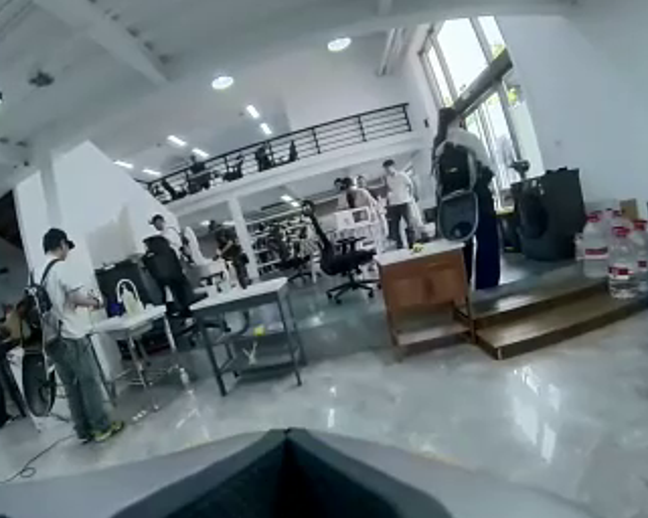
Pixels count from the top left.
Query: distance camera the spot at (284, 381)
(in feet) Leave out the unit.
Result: 7.7
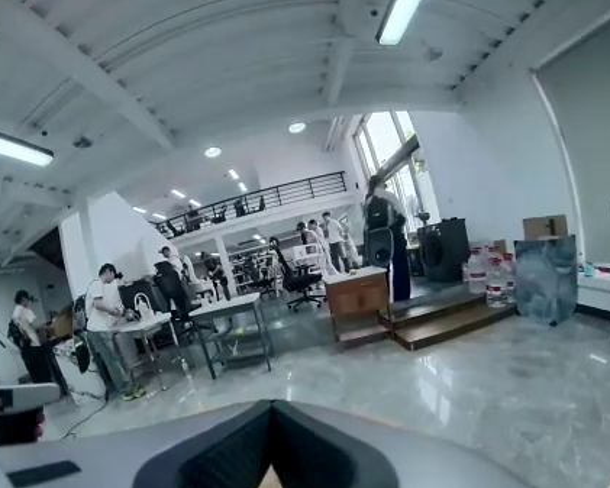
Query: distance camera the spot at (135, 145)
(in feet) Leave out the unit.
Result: 7.2
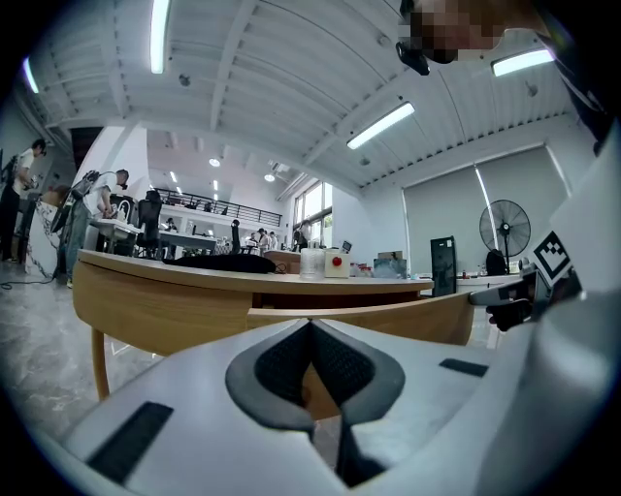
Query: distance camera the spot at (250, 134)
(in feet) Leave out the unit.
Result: 7.6
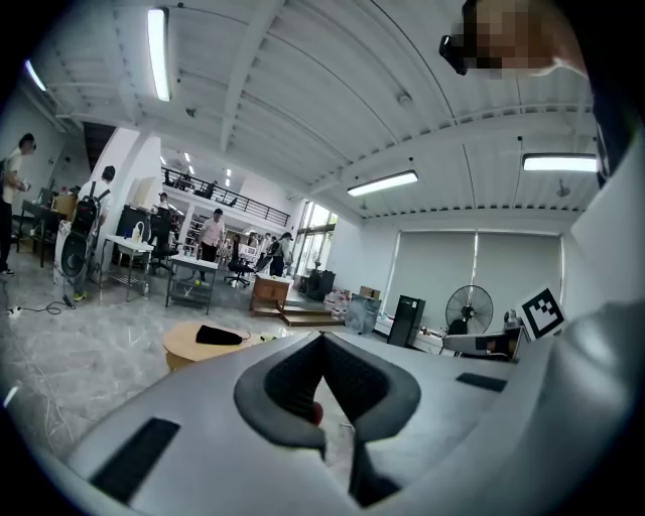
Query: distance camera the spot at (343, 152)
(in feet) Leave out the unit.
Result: 6.8
